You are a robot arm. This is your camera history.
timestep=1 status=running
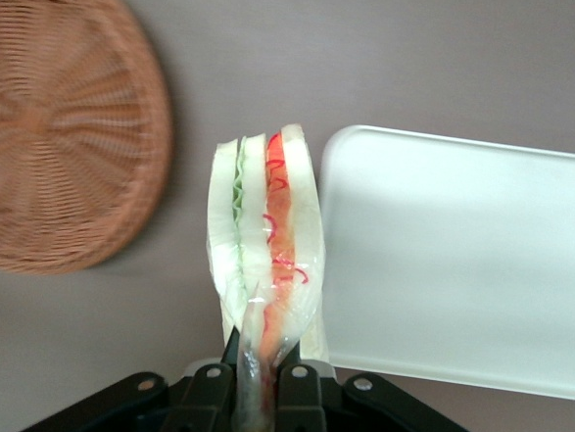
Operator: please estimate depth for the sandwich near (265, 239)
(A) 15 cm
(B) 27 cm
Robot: A
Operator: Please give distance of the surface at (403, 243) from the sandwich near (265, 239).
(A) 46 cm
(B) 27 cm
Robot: B
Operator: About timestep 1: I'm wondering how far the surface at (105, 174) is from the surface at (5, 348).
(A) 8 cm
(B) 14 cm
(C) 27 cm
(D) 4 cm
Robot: C
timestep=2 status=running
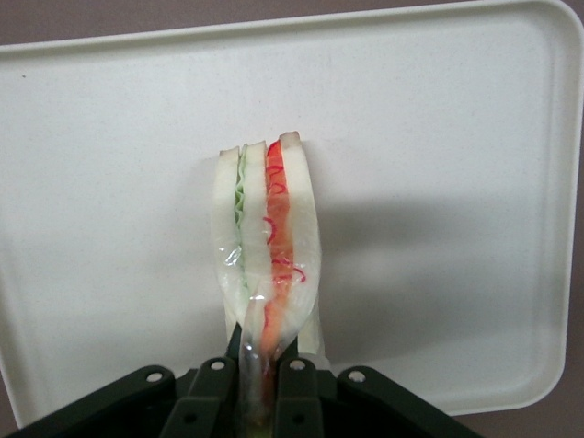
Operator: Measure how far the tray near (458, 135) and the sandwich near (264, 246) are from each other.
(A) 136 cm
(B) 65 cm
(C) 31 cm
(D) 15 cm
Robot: D
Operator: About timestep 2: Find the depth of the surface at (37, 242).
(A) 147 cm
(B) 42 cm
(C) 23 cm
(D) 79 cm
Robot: C
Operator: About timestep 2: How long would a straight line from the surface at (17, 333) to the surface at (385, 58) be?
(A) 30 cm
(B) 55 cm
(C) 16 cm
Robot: A
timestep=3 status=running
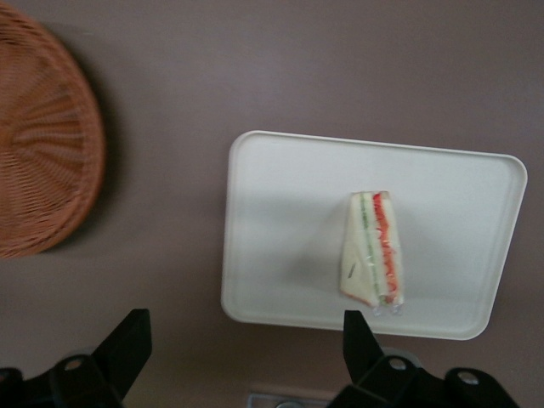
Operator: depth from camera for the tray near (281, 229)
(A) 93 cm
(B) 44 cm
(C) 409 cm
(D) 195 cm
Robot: B
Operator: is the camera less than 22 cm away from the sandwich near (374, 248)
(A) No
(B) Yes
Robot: A
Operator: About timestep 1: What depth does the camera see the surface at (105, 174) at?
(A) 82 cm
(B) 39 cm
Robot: B
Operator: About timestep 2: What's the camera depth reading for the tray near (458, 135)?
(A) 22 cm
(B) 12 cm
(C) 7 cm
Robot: A
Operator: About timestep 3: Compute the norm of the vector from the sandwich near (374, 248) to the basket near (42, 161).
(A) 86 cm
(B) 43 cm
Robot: B
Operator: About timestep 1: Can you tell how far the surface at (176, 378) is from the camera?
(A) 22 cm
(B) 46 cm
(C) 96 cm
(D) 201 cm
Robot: B
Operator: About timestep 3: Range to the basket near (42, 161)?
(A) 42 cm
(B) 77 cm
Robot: A
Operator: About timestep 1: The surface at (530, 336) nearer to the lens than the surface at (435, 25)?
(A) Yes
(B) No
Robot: B
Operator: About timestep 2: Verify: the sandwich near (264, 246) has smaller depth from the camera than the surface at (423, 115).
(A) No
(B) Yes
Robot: B
